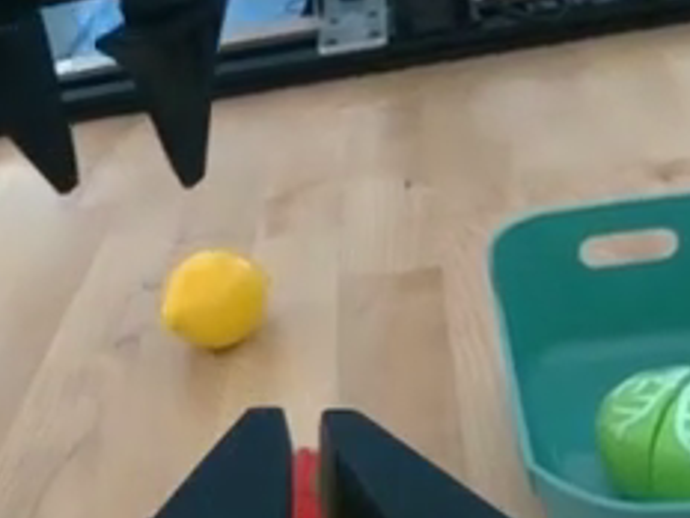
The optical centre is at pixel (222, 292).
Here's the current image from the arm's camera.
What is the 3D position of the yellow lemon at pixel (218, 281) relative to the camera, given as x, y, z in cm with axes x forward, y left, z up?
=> 40.9, 0.1, 0.5
